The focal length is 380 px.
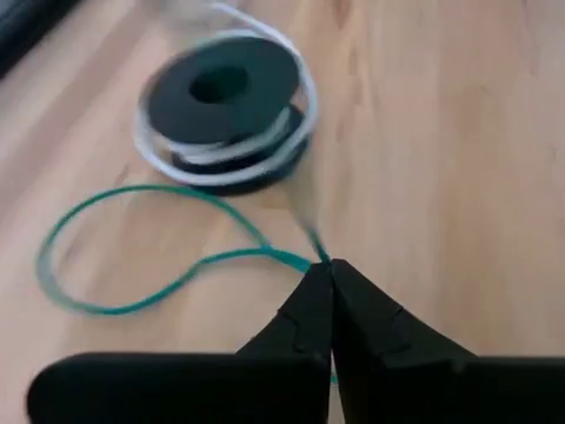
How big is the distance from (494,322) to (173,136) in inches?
5.16

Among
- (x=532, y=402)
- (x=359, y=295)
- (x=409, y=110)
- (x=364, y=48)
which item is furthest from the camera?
(x=364, y=48)

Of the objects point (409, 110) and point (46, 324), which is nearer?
point (46, 324)

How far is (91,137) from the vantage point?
205 mm

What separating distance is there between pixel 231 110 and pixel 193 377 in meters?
0.129

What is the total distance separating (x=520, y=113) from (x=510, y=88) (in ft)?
0.059

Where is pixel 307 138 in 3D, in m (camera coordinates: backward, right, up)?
(-0.181, 0.012, 0.035)

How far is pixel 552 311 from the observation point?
0.119m

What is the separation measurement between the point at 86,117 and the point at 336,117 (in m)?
0.140

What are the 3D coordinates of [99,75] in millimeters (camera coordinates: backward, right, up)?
(-240, -114, 84)

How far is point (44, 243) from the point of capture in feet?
0.548

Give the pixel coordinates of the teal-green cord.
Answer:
(316, 250)

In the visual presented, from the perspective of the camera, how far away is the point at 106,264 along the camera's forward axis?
0.156m

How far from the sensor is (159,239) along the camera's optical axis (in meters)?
0.159

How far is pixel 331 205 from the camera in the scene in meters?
0.157

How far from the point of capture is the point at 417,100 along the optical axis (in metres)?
0.186

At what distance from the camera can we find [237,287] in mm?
141

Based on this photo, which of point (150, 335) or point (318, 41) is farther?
point (318, 41)
